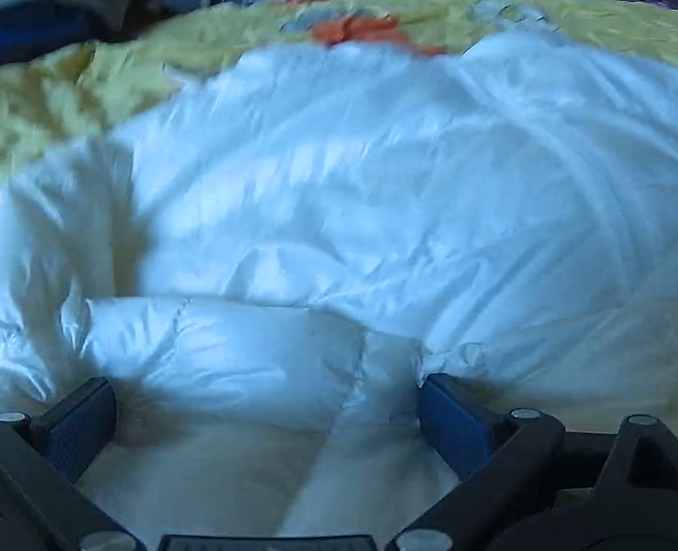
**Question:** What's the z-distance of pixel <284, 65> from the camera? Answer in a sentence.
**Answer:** It's 21.5 cm away.

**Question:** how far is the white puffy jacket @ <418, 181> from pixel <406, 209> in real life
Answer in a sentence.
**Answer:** It's about 1.2 cm.

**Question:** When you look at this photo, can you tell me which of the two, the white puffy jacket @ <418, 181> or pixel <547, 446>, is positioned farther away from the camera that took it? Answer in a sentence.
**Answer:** The white puffy jacket @ <418, 181> is further.

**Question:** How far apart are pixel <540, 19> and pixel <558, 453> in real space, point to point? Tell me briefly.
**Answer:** Somewhere around 52.4 cm.

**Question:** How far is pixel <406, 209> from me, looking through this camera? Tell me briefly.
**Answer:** Close to 16.0 cm.

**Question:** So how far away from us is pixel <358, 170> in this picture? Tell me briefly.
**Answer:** Estimated at 17.3 cm.

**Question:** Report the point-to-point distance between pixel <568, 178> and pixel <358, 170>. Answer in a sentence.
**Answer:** I get 6.9 cm.

